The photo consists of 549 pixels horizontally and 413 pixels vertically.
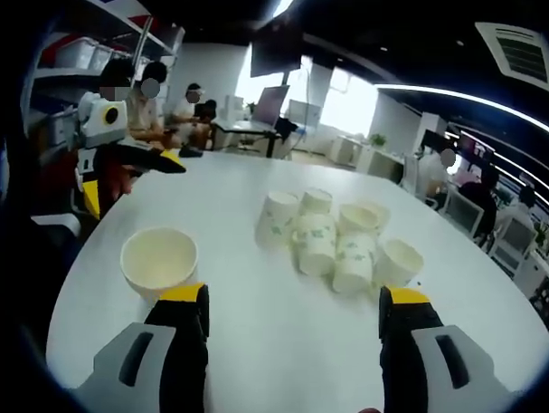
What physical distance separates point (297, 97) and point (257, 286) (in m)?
4.99

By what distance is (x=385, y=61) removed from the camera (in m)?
2.77

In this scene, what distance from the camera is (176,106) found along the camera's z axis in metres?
2.35

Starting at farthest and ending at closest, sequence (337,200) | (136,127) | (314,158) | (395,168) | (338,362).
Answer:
(314,158) → (395,168) → (136,127) → (337,200) → (338,362)

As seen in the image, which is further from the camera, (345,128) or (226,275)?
(345,128)

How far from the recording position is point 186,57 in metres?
3.22

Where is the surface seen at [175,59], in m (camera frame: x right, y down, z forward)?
(-1.898, -2.617, 2.359)

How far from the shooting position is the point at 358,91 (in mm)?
4365

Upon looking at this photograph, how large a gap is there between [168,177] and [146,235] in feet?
1.29

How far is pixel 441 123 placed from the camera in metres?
4.08

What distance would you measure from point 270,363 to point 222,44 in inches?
206.41

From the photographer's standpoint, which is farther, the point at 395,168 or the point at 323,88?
the point at 323,88

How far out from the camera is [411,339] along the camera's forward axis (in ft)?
0.15

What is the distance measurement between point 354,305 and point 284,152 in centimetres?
226.0

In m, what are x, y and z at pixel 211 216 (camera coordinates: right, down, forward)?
(-0.126, 0.021, 0.369)

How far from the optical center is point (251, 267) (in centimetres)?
27.4

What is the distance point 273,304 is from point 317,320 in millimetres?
59

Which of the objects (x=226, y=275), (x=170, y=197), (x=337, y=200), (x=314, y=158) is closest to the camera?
(x=226, y=275)

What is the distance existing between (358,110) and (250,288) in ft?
18.82

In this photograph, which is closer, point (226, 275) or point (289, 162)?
point (226, 275)

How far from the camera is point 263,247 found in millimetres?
320

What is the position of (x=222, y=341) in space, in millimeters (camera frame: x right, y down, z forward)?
(-60, 145, 163)

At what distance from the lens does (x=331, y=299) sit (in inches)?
9.52
